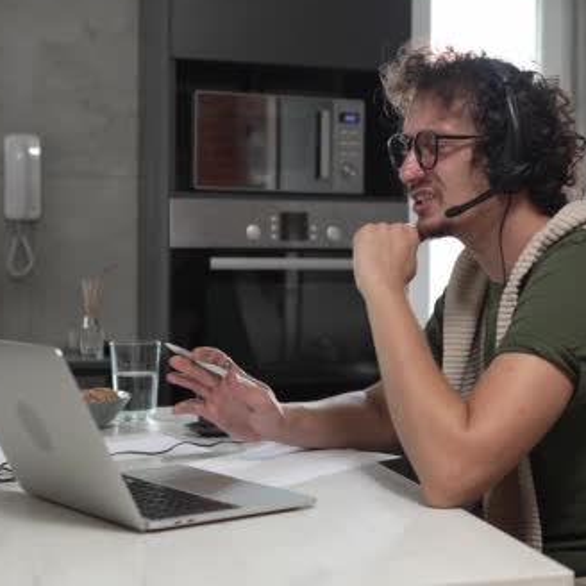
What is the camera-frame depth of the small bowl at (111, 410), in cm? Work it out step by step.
Edges: (90, 412), (129, 398)
Physical span across the view ≈ 6.3 cm
Span in pixels = √((129 - 90)² + (412 - 398)²) = 41 px
Focal length ≈ 1190 px
Depth = focal length · physical span / span in pixels = 1190 · 6.3 / 41 = 182.9 cm
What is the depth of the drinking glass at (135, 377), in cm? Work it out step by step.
Edges: (135, 340), (136, 423)
Physical span across the view ≈ 13.5 cm
Span in pixels = √((136 - 135)² + (423 - 340)²) = 83 px
Depth = focal length · physical span / span in pixels = 1190 · 13.5 / 83 = 193.6 cm
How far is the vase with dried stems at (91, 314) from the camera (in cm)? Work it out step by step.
Edges: (91, 278), (91, 358)
Physical span across the view ≈ 21.8 cm
Span in pixels = 358 - 278 = 80 px
Depth = focal length · physical span / span in pixels = 1190 · 21.8 / 80 = 324.3 cm
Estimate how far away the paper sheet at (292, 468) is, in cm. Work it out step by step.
Edges: (189, 463), (394, 456)
Physical span across the view ≈ 26.2 cm
Span in pixels = √((394 - 189)² + (463 - 456)²) = 205 px
Depth = focal length · physical span / span in pixels = 1190 · 26.2 / 205 = 152.1 cm
